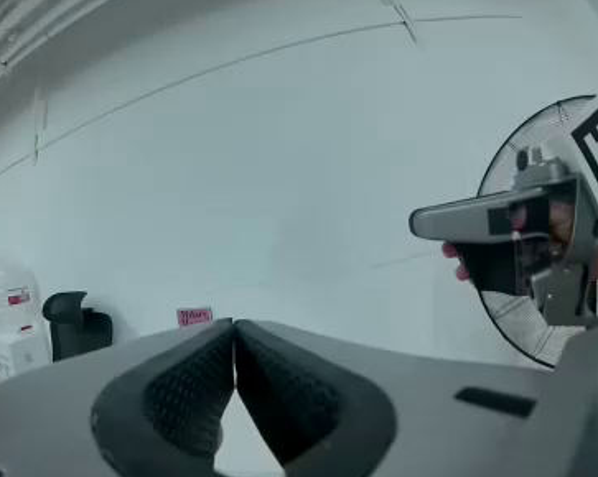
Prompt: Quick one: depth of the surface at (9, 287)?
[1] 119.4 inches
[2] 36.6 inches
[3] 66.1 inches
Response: 2

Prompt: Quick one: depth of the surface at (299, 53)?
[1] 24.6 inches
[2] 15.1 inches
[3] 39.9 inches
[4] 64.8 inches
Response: 3

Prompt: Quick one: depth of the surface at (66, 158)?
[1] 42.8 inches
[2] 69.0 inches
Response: 1

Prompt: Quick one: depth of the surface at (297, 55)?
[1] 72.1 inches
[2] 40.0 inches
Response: 2

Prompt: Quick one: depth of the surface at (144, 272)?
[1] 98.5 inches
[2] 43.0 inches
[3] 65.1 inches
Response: 2

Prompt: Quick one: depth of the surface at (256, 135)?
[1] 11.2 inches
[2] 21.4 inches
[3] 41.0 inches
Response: 3

